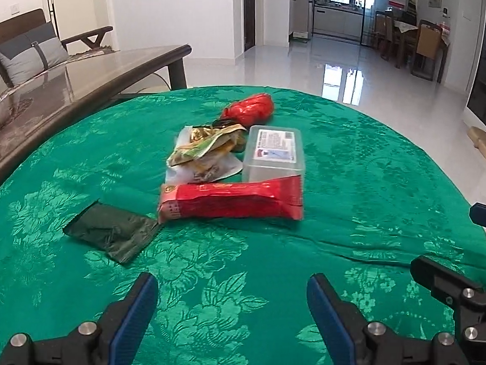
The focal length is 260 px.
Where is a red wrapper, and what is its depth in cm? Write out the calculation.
Position in the image: (274, 197)
Edges: (159, 200), (302, 197)
Size in the image = √((302 - 159)² + (200 - 197)²) = 143 px
Actual size ≈ 12.3 cm
Depth = focal length × actual size / size in the image = 260 × 12.3 / 143 = 22.4 cm
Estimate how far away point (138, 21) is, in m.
2.183
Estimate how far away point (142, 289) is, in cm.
9.6
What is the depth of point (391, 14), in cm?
276.7
